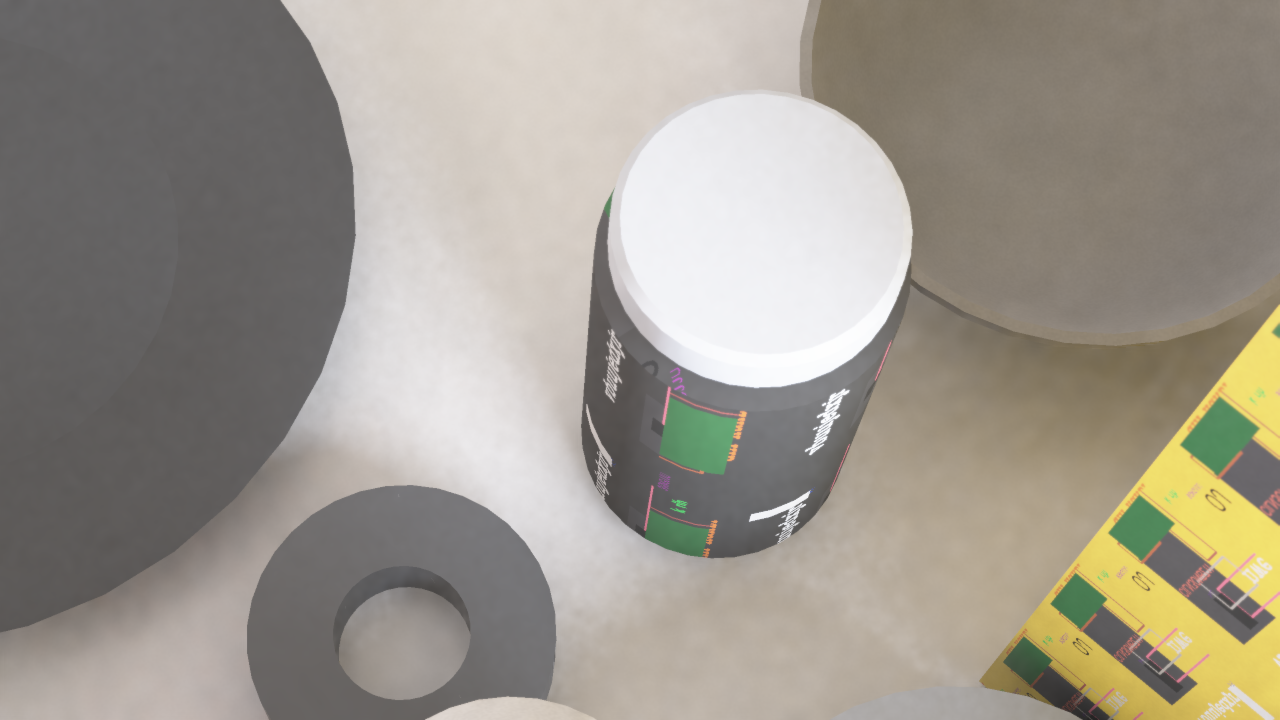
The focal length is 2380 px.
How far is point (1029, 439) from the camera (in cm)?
59.8
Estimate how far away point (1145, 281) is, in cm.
60.4
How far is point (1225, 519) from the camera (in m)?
0.41
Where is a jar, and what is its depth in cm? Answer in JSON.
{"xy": [739, 318], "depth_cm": 46.1}
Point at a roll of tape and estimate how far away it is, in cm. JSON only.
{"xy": [381, 559], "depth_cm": 55.9}
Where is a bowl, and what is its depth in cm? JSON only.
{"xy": [1071, 154], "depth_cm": 62.2}
